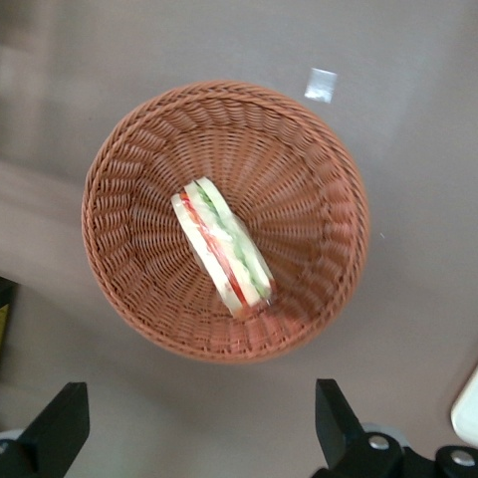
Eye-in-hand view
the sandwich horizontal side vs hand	right
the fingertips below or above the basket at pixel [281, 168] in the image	below
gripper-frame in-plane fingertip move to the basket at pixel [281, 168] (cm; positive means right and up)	(7.1, 9.0)
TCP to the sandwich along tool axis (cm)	18.8
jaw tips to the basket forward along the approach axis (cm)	26.8
